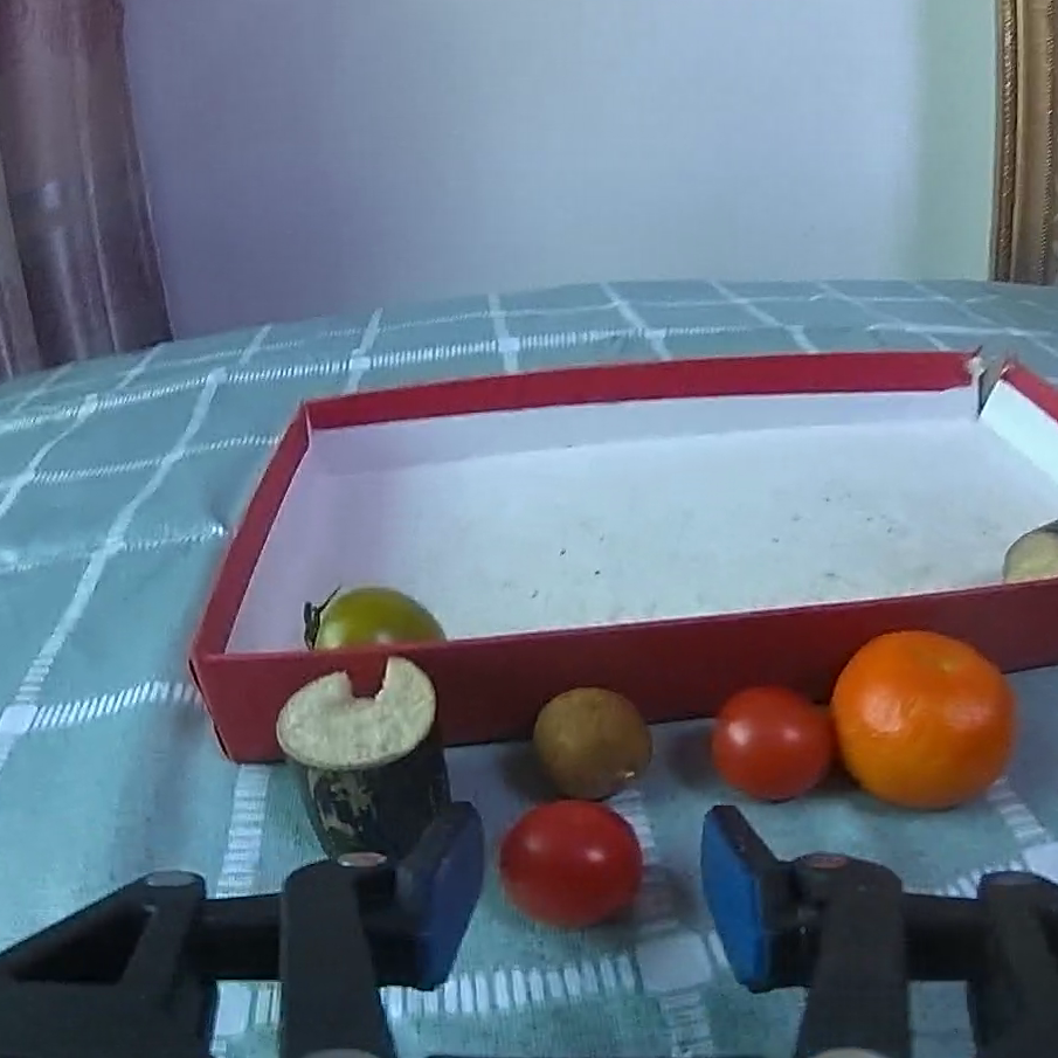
Which of the brown round fruit near 592,738 and the red cherry tomato near 572,864 is at the front, depth-wise? Answer in a sentence.
Between the brown round fruit near 592,738 and the red cherry tomato near 572,864, the one more in the foreground is the red cherry tomato.
Estimate the distance that separates the orange near 922,711 and the dark cut cylinder near 371,759. Answer in inches. Answer in a sentence.
The actual distance between the orange near 922,711 and the dark cut cylinder near 371,759 is close to 4.6 inches.
How far do you reckon the brown round fruit near 592,738 is from the red cherry tomato near 572,864 (inches)? Answer in a sentence.
From the brown round fruit near 592,738 to the red cherry tomato near 572,864 it is 1.4 inches.
The red cherry tomato near 572,864 width (inches)? Answer in a sentence.
To fit around the red cherry tomato near 572,864, the fingers should spread 1.1 inches.
